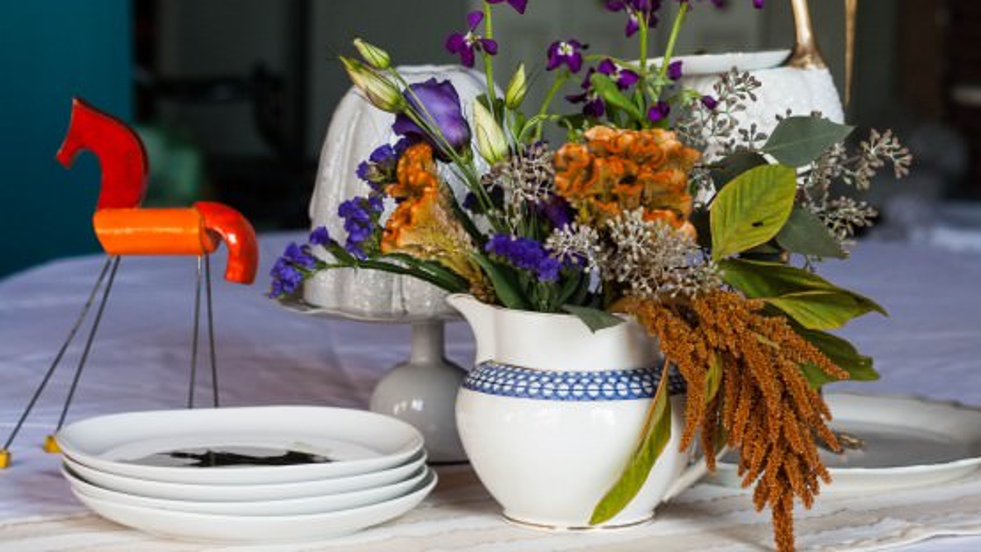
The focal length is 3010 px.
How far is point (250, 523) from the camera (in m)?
1.662
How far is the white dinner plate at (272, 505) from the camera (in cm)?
166.5
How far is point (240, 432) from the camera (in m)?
1.773
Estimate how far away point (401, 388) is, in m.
1.882
